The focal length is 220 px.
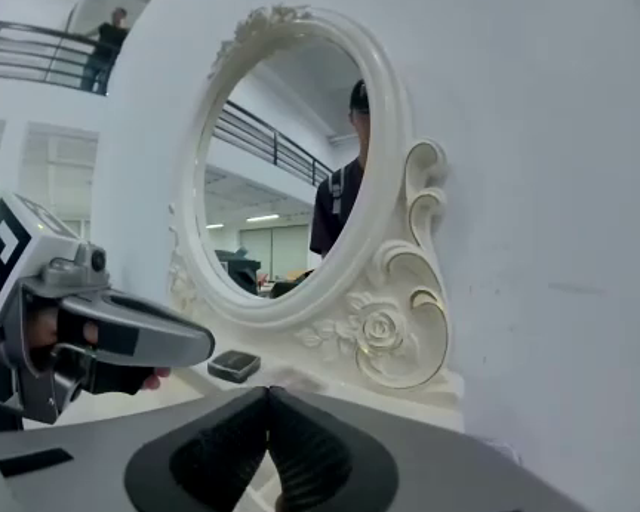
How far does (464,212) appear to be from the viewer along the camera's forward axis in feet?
0.872

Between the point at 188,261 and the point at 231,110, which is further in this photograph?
the point at 231,110

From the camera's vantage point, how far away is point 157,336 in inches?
4.29

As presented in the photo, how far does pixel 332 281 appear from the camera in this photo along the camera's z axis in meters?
0.311

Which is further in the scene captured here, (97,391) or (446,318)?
(446,318)

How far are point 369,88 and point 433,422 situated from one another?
44.1cm

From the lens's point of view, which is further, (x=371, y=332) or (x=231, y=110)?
(x=231, y=110)

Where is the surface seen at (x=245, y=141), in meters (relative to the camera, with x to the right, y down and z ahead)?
(-1.253, -2.088, 3.648)

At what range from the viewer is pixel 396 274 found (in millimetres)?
283

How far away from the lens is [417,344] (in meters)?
0.265

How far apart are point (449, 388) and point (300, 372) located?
0.210 metres

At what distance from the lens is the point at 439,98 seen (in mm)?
267

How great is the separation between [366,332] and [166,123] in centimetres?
83.8

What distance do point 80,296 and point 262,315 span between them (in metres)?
0.290

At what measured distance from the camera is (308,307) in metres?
0.328

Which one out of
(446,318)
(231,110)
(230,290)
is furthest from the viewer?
(231,110)

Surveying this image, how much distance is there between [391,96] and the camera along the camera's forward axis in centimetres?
27.4

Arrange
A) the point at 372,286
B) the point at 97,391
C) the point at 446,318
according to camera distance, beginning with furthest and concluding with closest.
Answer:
the point at 372,286, the point at 446,318, the point at 97,391

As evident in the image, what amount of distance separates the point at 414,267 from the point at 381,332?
8.8 cm

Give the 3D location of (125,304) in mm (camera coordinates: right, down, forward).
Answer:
(-155, 37, 134)

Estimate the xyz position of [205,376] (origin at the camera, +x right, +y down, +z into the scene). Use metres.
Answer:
(-0.173, 0.189, 0.285)

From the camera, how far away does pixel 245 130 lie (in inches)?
141.21

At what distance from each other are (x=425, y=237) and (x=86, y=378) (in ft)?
1.202
